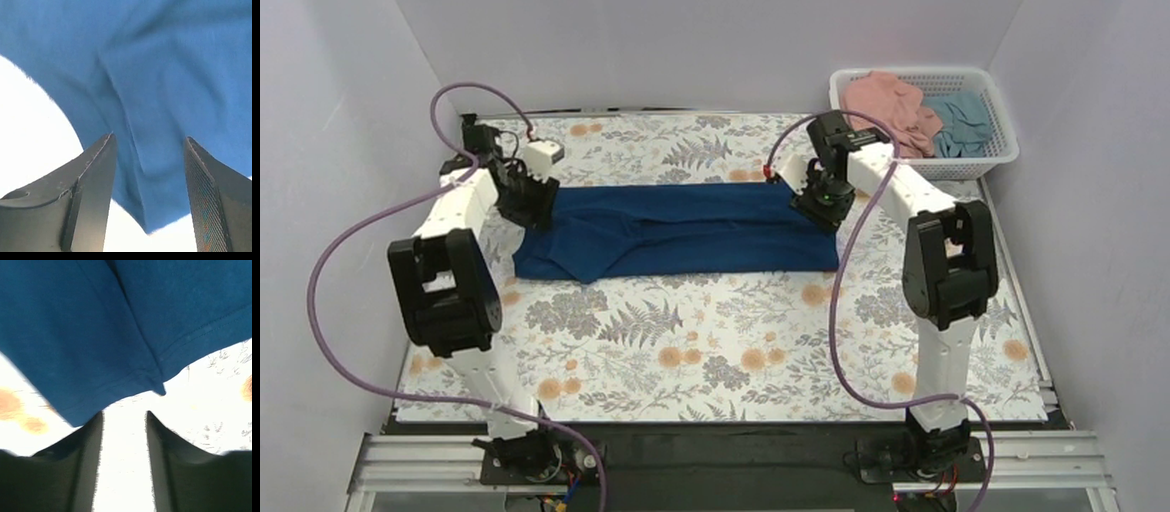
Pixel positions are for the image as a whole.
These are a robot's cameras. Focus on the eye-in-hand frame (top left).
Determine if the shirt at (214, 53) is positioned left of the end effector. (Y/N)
N.
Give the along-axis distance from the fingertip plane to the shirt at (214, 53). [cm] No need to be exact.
8
